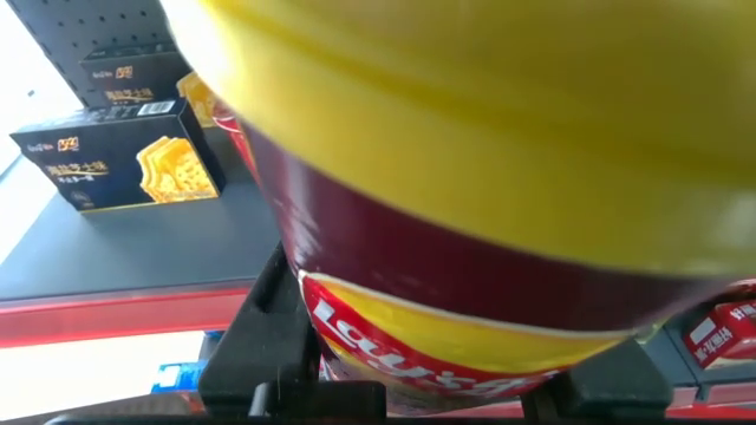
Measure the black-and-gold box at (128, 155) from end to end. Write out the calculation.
Real size ≈ 15.6 cm
Edges: (38, 165), (208, 147)
Apparent size = √((208 − 38)² + (165 − 147)²) = 171 px
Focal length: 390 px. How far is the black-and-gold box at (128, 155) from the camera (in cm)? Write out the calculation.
Distance = focal length × real size / apparent size = 390 × 15.6 / 171 = 35.6 cm
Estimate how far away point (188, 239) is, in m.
0.381
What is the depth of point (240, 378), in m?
0.066
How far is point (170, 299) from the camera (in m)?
0.343
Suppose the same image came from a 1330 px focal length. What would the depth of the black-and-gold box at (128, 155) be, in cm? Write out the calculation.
Distance = focal length × real size / apparent size = 1330 × 15.6 / 171 = 121.3 cm
